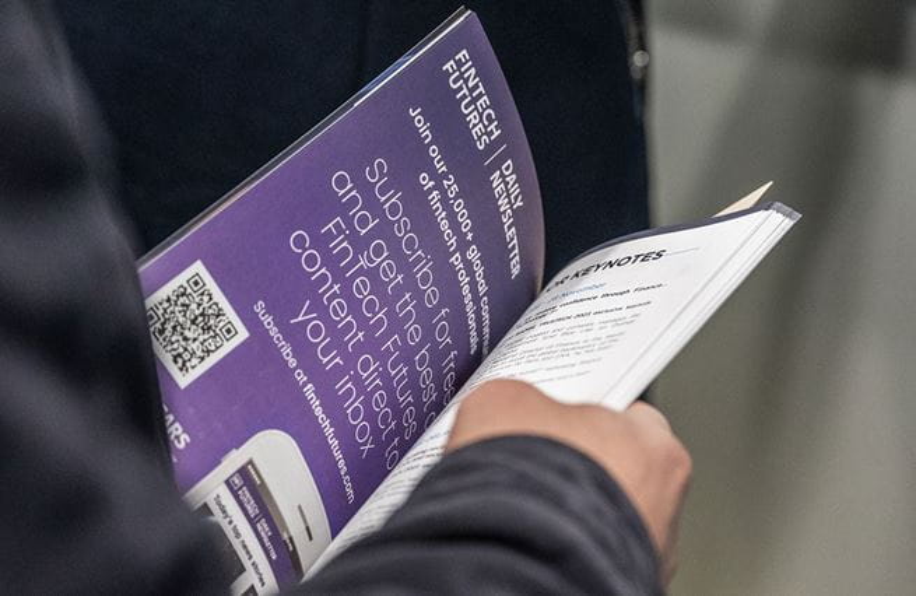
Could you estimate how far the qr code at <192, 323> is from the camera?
About 65.8 centimetres.

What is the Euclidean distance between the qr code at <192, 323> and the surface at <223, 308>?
About 1.7 centimetres apart.

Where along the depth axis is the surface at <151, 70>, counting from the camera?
It's roughly 80.7 centimetres from the lens.

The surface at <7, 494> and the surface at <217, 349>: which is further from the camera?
The surface at <217, 349> is further away.

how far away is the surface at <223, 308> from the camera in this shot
It's about 66.9 centimetres away.

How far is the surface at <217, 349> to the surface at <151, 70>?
19.9 centimetres

